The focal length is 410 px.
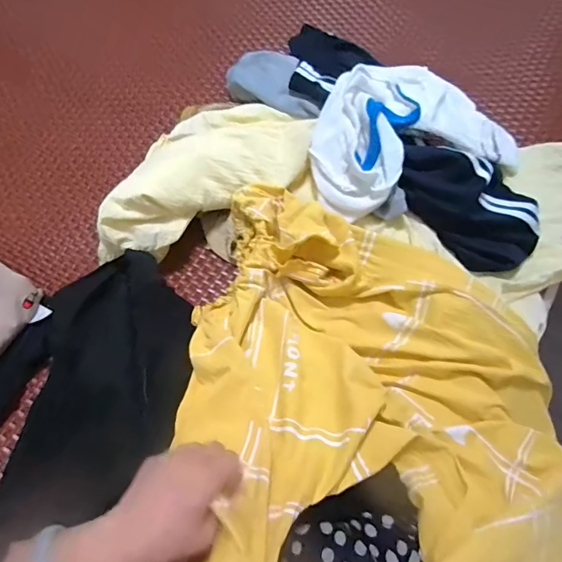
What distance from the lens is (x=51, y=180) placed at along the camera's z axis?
0.695 metres

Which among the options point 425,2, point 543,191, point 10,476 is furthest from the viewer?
point 425,2

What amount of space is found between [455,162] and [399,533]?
0.460 m

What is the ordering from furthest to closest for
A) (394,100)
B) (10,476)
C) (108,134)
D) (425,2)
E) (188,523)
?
1. (425,2)
2. (108,134)
3. (394,100)
4. (10,476)
5. (188,523)

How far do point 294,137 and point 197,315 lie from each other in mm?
314

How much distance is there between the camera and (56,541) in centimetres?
30.4

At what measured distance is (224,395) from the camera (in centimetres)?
44.1

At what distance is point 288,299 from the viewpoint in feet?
1.868

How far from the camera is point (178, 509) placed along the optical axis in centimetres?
34.2

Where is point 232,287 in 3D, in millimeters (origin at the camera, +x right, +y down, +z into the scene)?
(-70, 10, 578)

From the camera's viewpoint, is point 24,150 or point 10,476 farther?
point 24,150

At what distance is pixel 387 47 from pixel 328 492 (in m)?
0.805

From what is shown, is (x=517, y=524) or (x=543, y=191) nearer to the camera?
(x=517, y=524)

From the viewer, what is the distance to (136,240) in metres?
0.555

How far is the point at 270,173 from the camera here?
611 mm

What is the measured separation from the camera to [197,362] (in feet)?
1.595

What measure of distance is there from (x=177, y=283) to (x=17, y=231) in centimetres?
28.7

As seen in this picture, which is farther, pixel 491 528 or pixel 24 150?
pixel 24 150

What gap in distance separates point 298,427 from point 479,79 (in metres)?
0.710

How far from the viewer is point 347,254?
1.822 feet

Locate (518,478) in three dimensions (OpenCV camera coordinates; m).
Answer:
(0.265, 0.221, 0.453)

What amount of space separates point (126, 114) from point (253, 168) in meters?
0.326

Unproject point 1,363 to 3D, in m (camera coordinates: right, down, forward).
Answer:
(-0.368, 0.109, 0.535)
